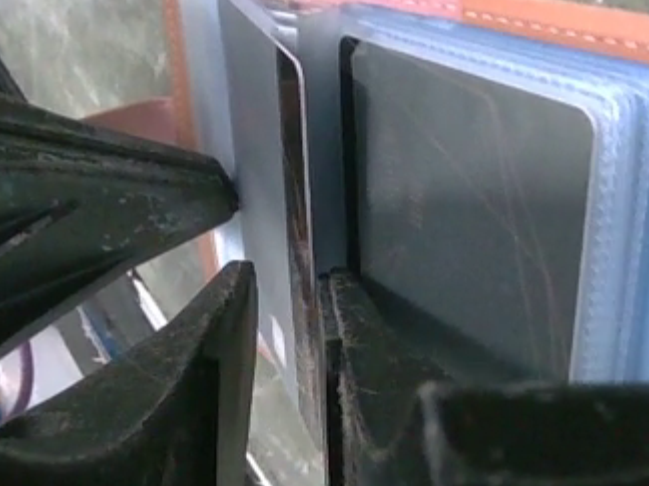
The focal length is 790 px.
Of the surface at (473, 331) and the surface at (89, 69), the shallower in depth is the surface at (473, 331).
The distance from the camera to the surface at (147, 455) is 62 mm.
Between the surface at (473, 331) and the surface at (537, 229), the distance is 25 mm.
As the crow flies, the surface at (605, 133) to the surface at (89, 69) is 218 mm.
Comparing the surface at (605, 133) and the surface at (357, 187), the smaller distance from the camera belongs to the surface at (605, 133).
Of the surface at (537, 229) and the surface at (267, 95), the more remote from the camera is the surface at (267, 95).
